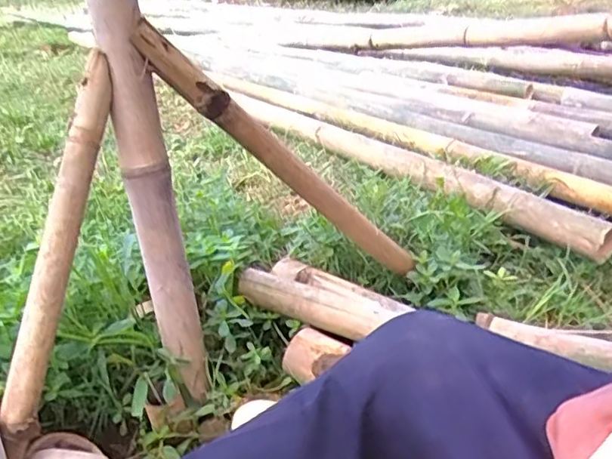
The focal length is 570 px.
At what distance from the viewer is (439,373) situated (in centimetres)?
46.0

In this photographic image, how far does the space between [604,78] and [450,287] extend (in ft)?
4.11

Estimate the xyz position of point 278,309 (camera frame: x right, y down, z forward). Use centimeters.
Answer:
(-4.3, 12.6, 90.0)

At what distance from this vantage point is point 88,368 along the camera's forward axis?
780 millimetres

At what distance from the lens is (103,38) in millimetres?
624

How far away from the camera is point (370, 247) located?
3.003 feet

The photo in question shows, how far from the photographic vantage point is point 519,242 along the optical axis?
108.6 cm

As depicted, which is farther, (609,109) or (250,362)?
(609,109)

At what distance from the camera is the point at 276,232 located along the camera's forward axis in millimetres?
1064

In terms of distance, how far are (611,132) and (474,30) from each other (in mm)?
548

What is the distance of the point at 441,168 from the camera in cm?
121.8

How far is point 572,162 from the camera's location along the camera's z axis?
1.24 meters

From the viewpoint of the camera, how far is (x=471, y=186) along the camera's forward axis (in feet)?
3.79

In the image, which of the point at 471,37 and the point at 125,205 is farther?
the point at 471,37

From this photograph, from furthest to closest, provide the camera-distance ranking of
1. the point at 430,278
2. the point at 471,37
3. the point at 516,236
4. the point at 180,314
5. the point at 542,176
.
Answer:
the point at 471,37
the point at 542,176
the point at 516,236
the point at 430,278
the point at 180,314

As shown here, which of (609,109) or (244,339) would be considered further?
(609,109)

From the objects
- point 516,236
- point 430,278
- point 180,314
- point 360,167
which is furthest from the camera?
point 360,167

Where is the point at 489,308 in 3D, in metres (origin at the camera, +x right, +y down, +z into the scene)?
(0.302, 0.130, 0.942)

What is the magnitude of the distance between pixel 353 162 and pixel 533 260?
1.612ft

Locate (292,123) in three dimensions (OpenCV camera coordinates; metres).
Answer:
(-0.036, -0.292, 1.574)

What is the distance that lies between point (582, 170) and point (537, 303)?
1.318 ft

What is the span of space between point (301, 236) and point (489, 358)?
1.815ft

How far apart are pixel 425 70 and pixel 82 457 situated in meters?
1.46
